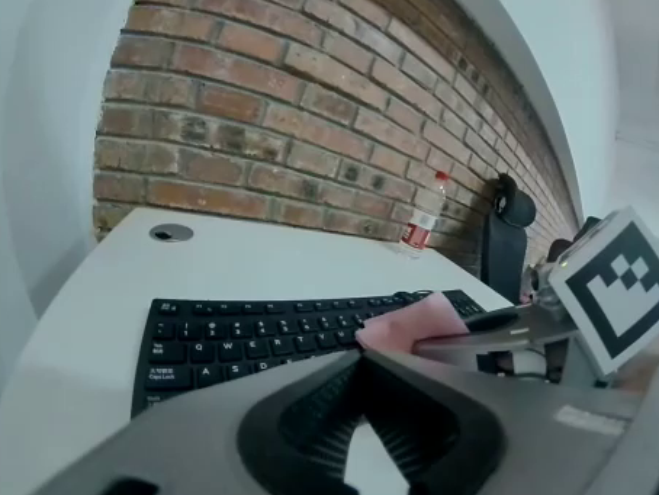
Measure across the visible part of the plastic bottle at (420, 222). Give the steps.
True size: about 21.9 cm
Edge pixels: (409, 256), (439, 171)
Size in pixels = sqrt((439 - 409)^2 + (256 - 171)^2) = 90 px
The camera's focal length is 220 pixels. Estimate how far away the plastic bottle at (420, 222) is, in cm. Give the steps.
Distance = focal length * true size / size in pixels = 220 * 21.9 / 90 = 53.5 cm
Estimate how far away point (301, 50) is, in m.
0.318
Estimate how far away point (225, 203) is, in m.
0.387
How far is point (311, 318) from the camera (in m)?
0.198
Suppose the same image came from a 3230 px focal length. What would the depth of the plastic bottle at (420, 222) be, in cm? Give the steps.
Distance = focal length * true size / size in pixels = 3230 * 21.9 / 90 = 786.0 cm
